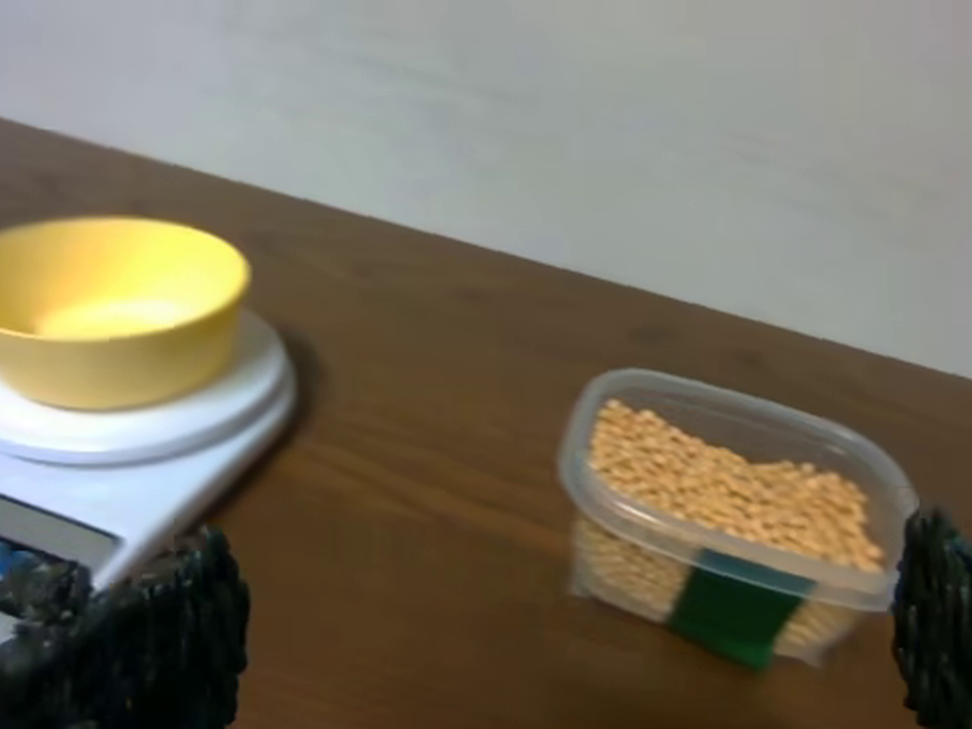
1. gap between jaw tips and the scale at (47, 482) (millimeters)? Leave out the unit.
274
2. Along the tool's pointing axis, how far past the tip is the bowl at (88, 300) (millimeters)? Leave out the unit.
246
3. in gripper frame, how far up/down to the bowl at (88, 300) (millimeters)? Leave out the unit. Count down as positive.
40
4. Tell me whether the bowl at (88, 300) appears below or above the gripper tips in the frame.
above
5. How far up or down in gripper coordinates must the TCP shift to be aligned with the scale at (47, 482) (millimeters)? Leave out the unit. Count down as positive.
87
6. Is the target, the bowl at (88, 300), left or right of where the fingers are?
left
